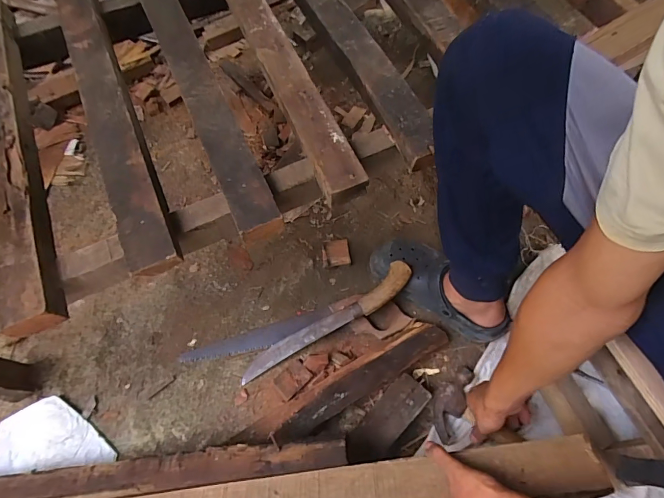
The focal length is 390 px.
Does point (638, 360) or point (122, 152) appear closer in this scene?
point (638, 360)

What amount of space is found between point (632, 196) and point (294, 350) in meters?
0.558

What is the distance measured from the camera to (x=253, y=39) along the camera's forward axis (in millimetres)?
608

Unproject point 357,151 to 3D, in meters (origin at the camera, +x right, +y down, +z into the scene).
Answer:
(0.037, -0.144, 0.564)

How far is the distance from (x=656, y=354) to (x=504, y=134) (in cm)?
25.3

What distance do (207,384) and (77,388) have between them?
231 millimetres

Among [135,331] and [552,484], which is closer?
[552,484]

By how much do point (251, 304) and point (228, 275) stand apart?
0.080 metres

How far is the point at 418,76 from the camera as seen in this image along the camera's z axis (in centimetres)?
107.1

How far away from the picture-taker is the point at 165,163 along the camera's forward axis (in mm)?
892

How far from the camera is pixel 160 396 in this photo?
700 millimetres

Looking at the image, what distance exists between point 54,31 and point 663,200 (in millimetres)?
868

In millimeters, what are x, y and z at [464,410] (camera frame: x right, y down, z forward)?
(222, 269, 663)

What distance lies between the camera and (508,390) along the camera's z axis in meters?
0.508

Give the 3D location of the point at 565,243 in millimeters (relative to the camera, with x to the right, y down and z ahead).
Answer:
(231, -7, 385)

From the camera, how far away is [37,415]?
0.674 metres

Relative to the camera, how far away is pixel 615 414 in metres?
0.672

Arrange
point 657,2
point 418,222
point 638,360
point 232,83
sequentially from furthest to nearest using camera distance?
point 232,83 > point 418,222 > point 657,2 > point 638,360

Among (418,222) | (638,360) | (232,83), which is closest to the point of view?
(638,360)

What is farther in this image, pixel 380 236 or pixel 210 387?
pixel 380 236

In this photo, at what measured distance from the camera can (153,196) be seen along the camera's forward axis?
1.647ft

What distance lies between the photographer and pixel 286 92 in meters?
0.565

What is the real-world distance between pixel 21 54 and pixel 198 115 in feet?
1.258
